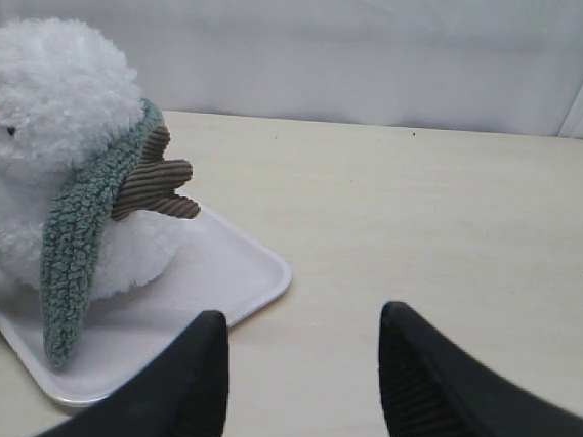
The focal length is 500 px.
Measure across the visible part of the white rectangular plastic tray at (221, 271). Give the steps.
Actual span ~ 20.7 cm
Edge pixels: (7, 339), (291, 273)
Span in the image = sqrt((291 - 7)**2 + (339 - 273)**2) = 292 px
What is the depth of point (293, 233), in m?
0.47
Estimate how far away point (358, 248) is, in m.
0.46
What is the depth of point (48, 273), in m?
0.30
